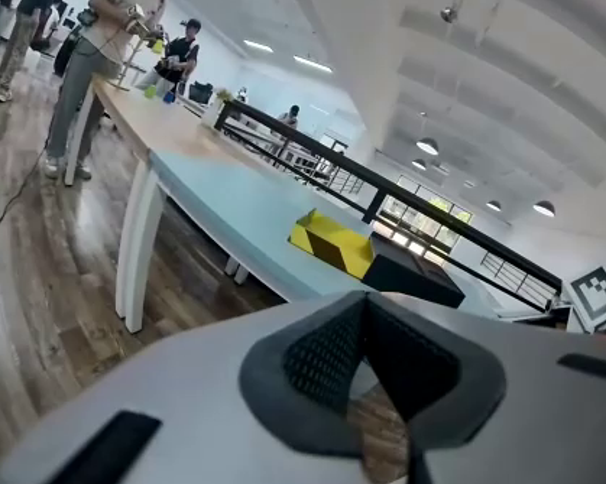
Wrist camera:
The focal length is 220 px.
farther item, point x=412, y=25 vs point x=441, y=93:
point x=441, y=93
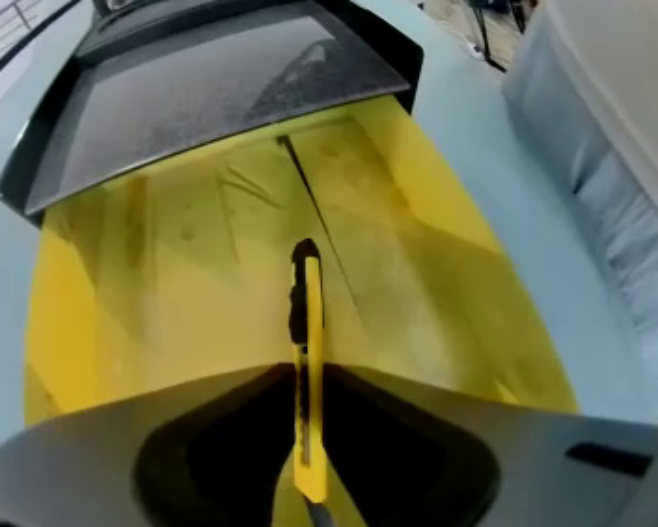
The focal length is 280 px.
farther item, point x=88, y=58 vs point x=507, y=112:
point x=507, y=112
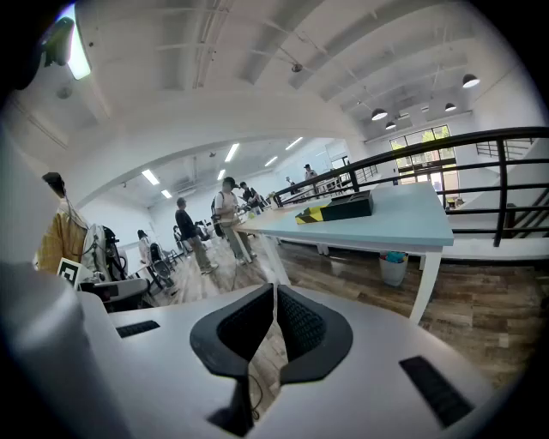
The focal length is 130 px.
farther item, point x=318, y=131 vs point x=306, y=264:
point x=318, y=131
